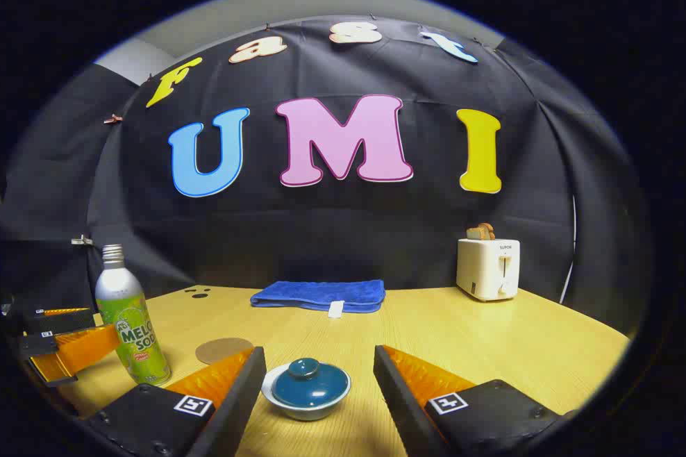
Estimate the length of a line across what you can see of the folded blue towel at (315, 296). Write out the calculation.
Real span ≈ 36.3 cm
Endpoints: (252, 296), (384, 296)
Apparent span = 384 − 252 = 132 px
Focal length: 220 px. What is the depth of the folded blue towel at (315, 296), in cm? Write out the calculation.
Distance = focal length × real span / apparent span = 220 × 36.3 / 132 = 60.5 cm
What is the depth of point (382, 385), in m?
0.11
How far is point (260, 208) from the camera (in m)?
0.66
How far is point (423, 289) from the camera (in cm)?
66.3
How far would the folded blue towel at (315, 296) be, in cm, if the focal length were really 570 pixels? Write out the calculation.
Distance = focal length × real span / apparent span = 570 × 36.3 / 132 = 156.8 cm
